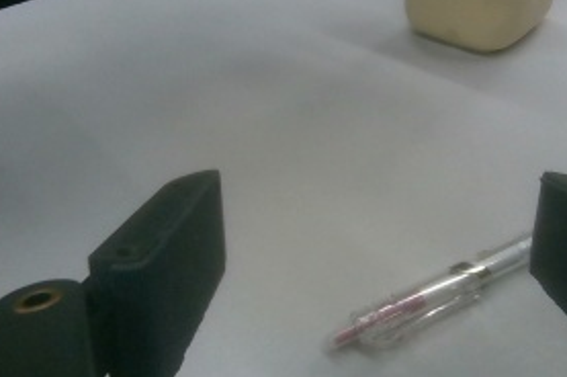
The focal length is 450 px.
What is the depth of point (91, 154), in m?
0.258
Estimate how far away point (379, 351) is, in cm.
16.0
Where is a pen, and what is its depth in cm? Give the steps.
Location: (447, 294)
Opposite edges: (424, 281), (441, 316)
Apparent span = √((441 - 424)² + (316 - 281)²) = 39 px
Physical span ≈ 1.4 cm
Distance = focal length × physical span / apparent span = 450 × 1.4 / 39 = 16.2 cm
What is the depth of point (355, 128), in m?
0.253
